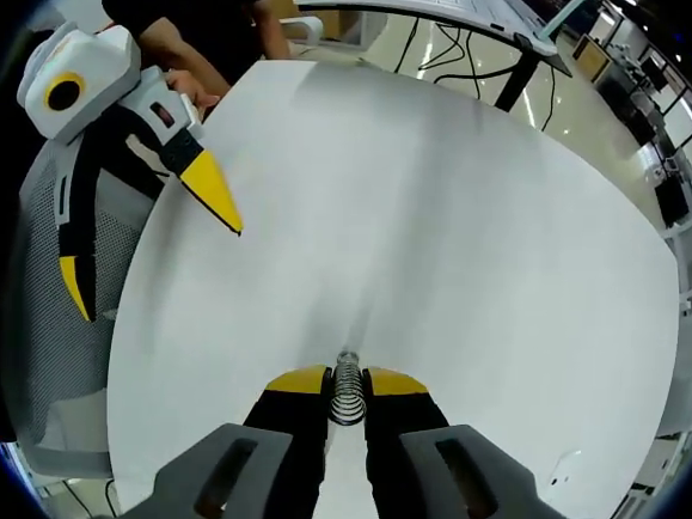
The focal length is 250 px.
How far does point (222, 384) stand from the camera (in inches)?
7.22

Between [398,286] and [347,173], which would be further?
[347,173]

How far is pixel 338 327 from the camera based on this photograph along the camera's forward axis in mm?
199

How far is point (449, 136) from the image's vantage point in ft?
0.82

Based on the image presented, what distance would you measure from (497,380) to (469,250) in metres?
0.13

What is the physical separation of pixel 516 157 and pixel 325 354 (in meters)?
0.31

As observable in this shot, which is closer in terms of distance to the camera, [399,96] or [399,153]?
[399,153]

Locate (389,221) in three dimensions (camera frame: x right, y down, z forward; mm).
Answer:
(38, -34, 222)

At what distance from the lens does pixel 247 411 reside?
17.8 centimetres

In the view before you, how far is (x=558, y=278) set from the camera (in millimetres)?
208

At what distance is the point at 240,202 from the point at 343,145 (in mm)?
120

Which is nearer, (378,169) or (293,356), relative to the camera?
(293,356)

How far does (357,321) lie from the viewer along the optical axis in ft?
0.66

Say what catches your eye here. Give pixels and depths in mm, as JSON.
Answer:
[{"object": "small spring", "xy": [346, 388], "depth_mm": 99}]

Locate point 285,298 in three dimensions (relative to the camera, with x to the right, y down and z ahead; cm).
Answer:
(-5.1, 3.2, 20.4)

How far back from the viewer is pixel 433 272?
0.21 m

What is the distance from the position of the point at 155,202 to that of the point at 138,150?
54.19 inches

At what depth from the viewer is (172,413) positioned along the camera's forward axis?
17.2cm
